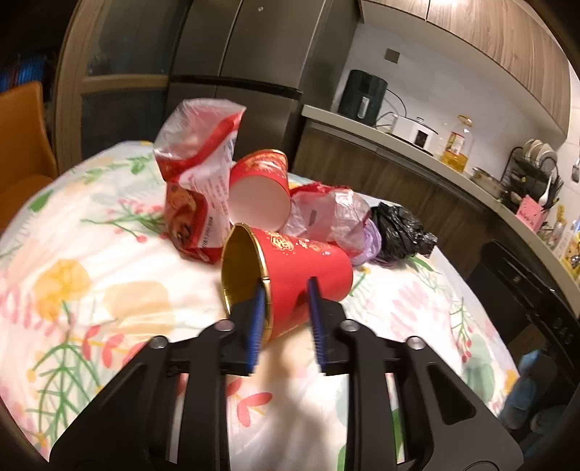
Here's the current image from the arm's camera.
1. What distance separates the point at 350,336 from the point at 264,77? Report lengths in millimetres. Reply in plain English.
Going straight from the point at 350,336 to the point at 264,77 covers 870 mm.
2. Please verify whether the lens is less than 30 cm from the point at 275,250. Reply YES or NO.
YES.
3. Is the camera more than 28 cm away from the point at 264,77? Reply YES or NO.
YES.
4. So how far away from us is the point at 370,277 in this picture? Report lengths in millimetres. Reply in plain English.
The camera is separated from the point at 370,277 by 232 mm.
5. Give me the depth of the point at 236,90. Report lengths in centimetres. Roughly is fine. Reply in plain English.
The depth of the point at 236,90 is 74 cm.
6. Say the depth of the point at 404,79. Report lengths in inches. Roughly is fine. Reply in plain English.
The point at 404,79 appears at a camera distance of 39 in.
